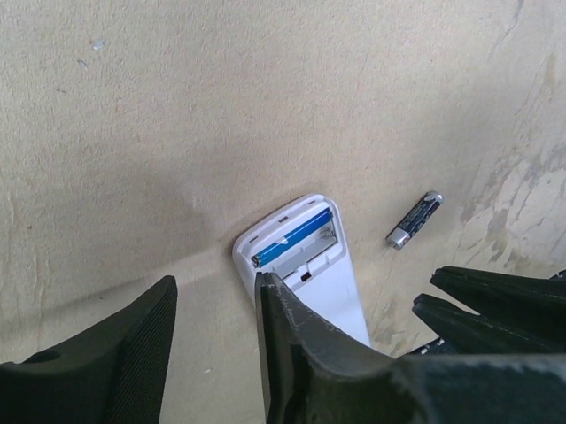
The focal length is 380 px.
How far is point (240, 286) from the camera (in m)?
0.185
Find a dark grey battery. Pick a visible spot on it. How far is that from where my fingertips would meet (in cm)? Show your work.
Where the fingertips would meet: at (221, 278), depth ≈ 14.8 cm
Dark grey battery: at (411, 223), depth ≈ 22.4 cm
Ahead = object depth - fingertip depth = 22.4 - 14.8 = 7.6 cm
Right of the fingertips ≈ 10.8 cm
Down from the fingertips ≈ -2.0 cm
Straight-line distance = sqrt(ahead^2 + right^2 + down^2) = sqrt(7.6^2 + 10.8^2 + (-2.0)^2) = 13.4 cm
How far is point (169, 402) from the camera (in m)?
0.187
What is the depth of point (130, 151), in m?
0.139
